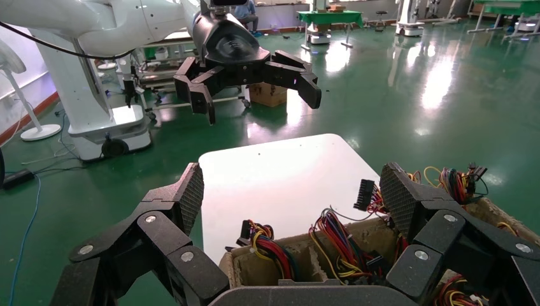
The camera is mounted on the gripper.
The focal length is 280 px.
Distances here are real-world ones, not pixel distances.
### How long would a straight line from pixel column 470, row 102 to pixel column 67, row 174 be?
13.1 ft

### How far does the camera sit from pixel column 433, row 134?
8.2 ft

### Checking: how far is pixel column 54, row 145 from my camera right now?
8.6 ft

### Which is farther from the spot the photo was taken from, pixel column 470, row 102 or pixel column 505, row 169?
pixel column 470, row 102

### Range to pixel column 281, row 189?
2.9 ft

